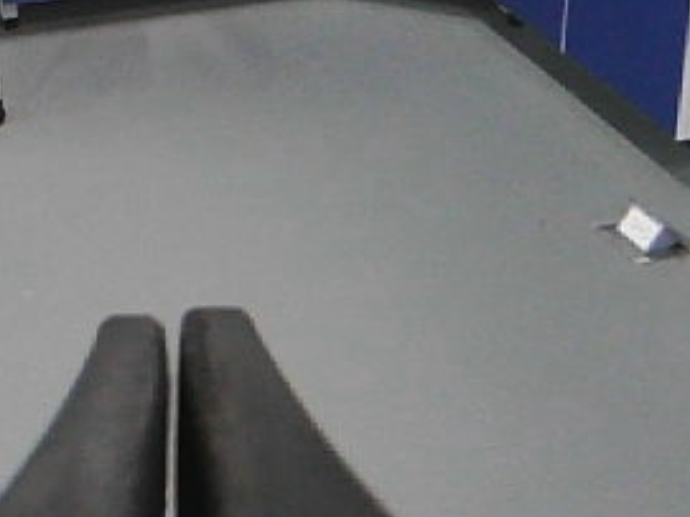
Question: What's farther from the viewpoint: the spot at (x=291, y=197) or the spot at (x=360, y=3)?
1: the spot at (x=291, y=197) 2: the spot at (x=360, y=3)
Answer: 2

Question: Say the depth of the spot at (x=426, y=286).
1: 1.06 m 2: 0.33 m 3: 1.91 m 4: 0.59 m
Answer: 3

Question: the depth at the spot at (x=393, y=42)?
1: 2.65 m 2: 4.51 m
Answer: 1

